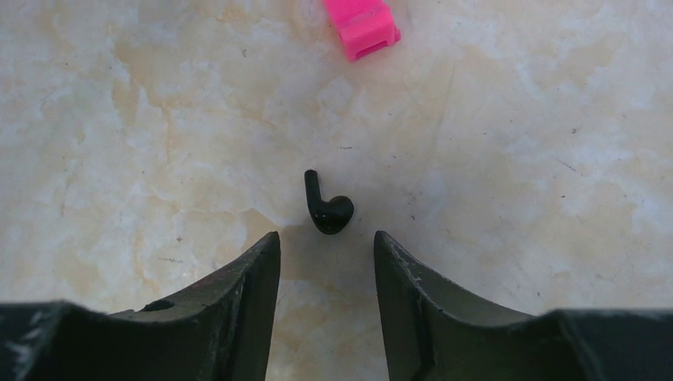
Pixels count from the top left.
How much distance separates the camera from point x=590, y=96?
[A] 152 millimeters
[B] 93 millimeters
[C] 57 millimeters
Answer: [A]
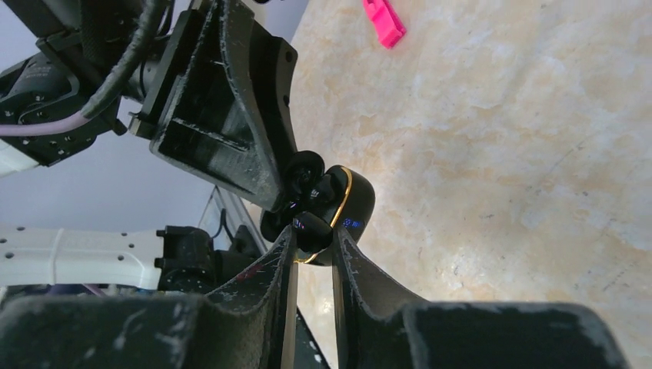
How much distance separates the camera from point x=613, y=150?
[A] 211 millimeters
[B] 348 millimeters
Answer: [A]
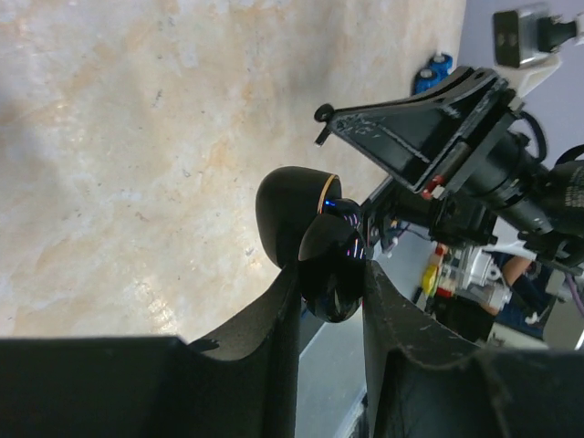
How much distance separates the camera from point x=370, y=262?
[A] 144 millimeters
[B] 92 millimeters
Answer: [A]
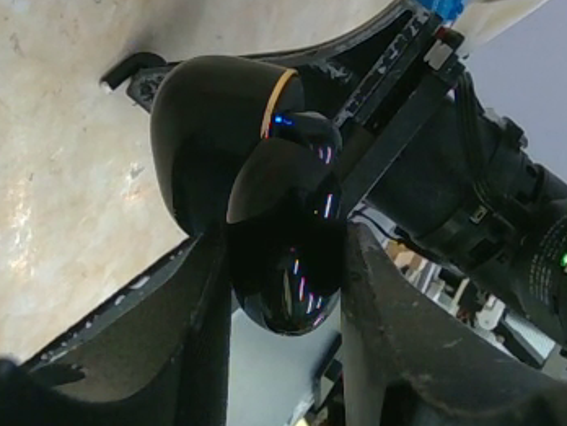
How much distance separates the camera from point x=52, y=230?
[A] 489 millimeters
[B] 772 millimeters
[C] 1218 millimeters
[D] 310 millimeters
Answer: [D]
